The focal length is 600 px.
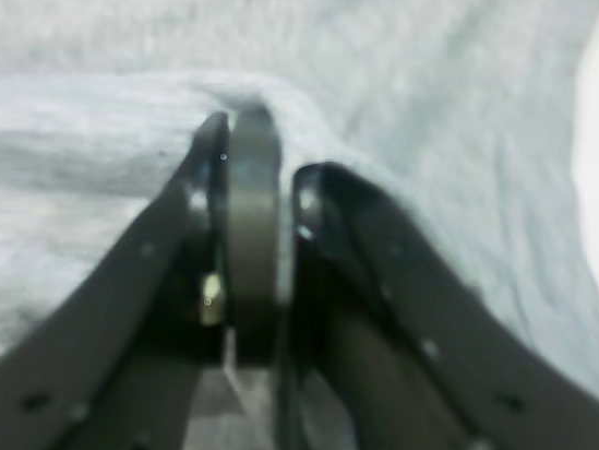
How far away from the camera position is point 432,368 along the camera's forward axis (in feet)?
0.212

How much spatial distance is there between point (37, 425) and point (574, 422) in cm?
5.1

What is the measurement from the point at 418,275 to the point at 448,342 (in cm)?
1.3

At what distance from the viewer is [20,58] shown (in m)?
0.164

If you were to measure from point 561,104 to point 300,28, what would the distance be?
0.270 feet

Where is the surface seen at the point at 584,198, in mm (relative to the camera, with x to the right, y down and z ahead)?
(91, -9, 189)

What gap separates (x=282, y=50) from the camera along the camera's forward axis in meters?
0.167

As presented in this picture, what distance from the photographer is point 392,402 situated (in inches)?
2.97

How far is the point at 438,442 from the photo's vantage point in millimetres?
64

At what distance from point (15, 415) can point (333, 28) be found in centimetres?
13.8

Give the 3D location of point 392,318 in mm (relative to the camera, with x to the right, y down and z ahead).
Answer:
(11, 11, 72)

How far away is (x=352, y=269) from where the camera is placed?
83 millimetres

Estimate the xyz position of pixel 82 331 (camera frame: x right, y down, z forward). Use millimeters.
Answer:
(-25, 12, 71)

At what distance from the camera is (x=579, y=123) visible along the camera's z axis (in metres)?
0.188

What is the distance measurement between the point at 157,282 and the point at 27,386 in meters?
0.021

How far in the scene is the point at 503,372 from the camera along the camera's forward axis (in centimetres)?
6.4

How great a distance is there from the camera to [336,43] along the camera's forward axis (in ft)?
0.551
